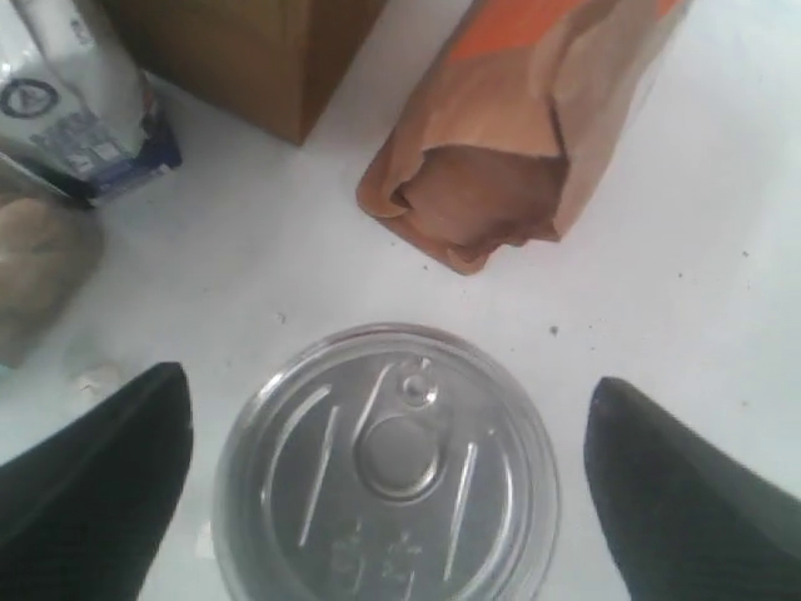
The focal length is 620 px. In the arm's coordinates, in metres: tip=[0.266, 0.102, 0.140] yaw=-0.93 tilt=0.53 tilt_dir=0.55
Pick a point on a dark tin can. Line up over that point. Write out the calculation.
Dark tin can: at (389, 465)
Where the gripper would land: (390, 432)
Error right in the picture: about 0.000 m
Error up in the picture: about -0.007 m
Picture right, in the arm's axes = (cos(yaw), sin(yaw)) = (cos(-0.93), sin(-0.93)) = (0.598, -0.802)
Picture up, in the arm's axes = (-sin(yaw), cos(yaw)) = (0.802, 0.598)
Move = error right * picture right + error up * picture up = 0.000 * (0.598, -0.802) + (-0.007) * (0.802, 0.598) = (-0.006, -0.004) m
New position = tip + move = (0.266, 0.102) + (-0.006, -0.004) = (0.260, 0.098) m
Length of the move = sqrt((-0.006)^2 + (-0.004)^2) = 0.007 m
Lined up before the move (within 0.02 m)? 0.007 < 0.02, so yes
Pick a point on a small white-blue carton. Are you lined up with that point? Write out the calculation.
Small white-blue carton: at (88, 112)
Where the gripper would land: (390, 432)
Error right in the picture: about -0.089 m
Error up in the picture: about 0.089 m
Picture right, in the arm's axes = (cos(yaw), sin(yaw)) = (cos(-0.93), sin(-0.93)) = (0.598, -0.802)
Picture up, in the arm's axes = (-sin(yaw), cos(yaw)) = (0.802, 0.598)
Move = error right * picture right + error up * picture up = -0.089 * (0.598, -0.802) + 0.089 * (0.802, 0.598) = (0.018, 0.125) m
New position = tip + move = (0.266, 0.102) + (0.018, 0.125) = (0.284, 0.227) m
Length of the move = sqrt(0.018^2 + 0.125^2) = 0.126 m
Lined up (within 0.02 m)? 0.126 >= 0.02, so no
